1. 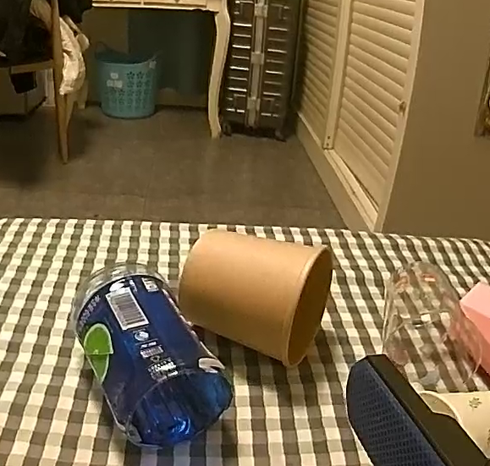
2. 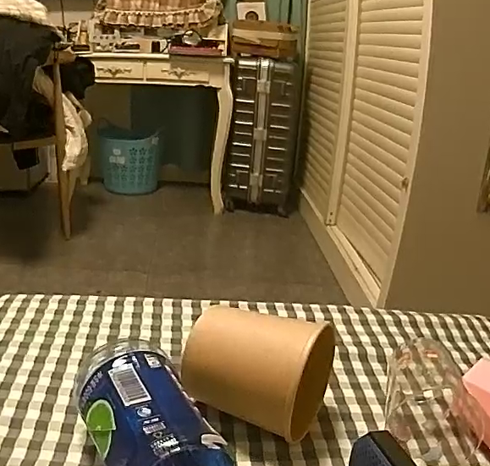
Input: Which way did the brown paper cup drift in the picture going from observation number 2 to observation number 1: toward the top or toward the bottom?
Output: toward the top
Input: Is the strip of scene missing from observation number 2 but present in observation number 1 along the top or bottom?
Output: bottom
